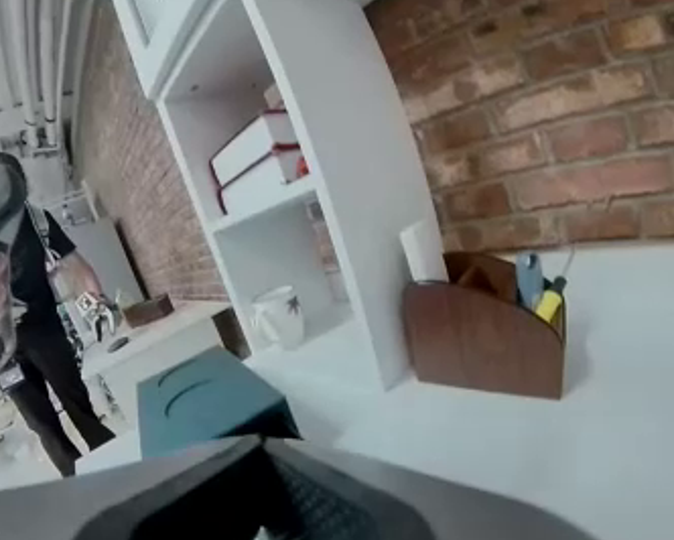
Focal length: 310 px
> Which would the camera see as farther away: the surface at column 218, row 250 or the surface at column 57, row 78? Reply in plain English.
I think the surface at column 57, row 78.
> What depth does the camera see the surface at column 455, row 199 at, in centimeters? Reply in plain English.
It's roughly 53.3 centimeters from the lens.
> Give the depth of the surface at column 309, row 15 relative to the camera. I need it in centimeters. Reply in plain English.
Looks like 31.4 centimeters.
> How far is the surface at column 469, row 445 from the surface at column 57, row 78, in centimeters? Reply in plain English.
Looks like 269.7 centimeters.
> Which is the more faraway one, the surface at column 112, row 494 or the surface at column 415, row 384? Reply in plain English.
It would be the surface at column 415, row 384.
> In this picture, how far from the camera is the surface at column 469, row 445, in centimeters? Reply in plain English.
The camera is 25.0 centimeters from the surface at column 469, row 445.
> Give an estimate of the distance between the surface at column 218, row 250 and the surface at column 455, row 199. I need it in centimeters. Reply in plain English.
That's roughly 41.8 centimeters.
